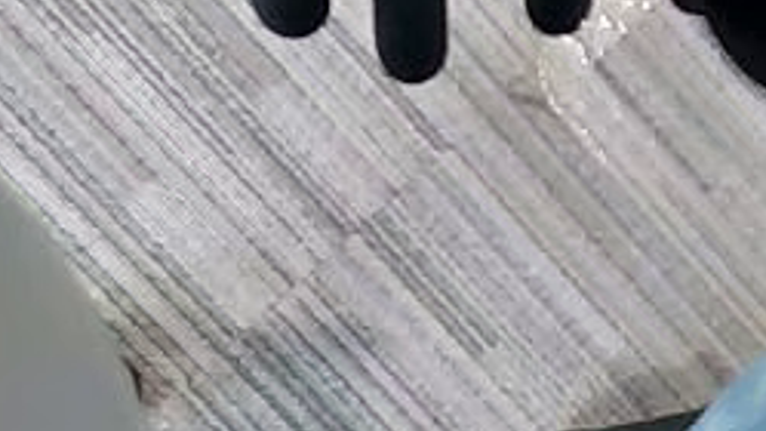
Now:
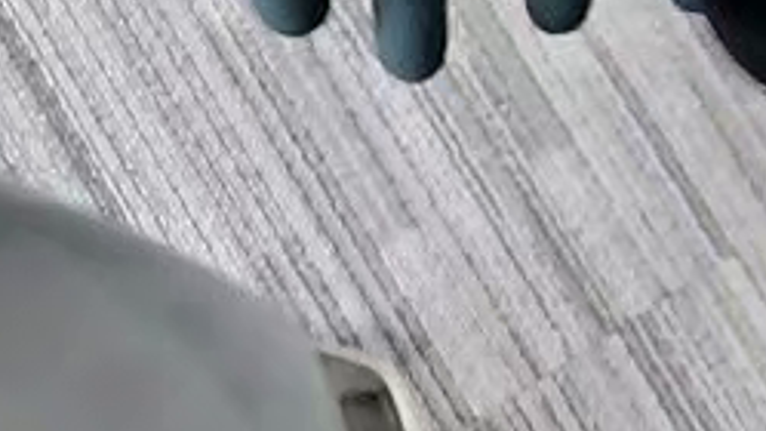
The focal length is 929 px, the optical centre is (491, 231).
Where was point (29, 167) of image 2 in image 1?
out of view
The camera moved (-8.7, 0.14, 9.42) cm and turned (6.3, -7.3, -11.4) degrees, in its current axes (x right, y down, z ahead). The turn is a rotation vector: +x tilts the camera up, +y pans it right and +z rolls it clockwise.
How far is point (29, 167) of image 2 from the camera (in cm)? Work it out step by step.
Match in image 1: out of view, so can't triangulate
Depth ≈ 44.9 cm
